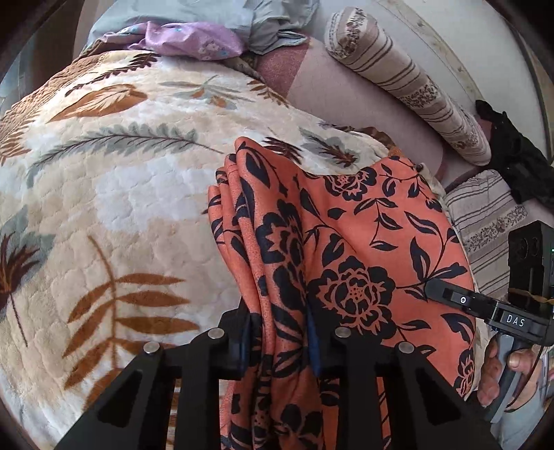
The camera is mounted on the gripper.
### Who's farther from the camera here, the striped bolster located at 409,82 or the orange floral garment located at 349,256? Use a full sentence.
Ranking the striped bolster located at 409,82 and the orange floral garment located at 349,256 by depth, the farther comes out as the striped bolster.

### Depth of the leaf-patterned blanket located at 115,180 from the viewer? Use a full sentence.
The leaf-patterned blanket located at 115,180 lies at roughly 16.1 centimeters from the camera.

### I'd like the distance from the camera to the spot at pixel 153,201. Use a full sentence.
The camera depth at the spot at pixel 153,201 is 17.1 centimeters.

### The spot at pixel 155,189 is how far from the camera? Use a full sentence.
The estimated depth of the spot at pixel 155,189 from the camera is 17.9 centimeters.

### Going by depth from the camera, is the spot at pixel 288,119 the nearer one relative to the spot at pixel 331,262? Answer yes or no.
No

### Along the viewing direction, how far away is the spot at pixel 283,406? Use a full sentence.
From where the picture was taken, the spot at pixel 283,406 is about 9.4 centimeters away.

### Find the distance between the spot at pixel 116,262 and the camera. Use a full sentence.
The distance between the lens and the spot at pixel 116,262 is 12.9 centimeters.

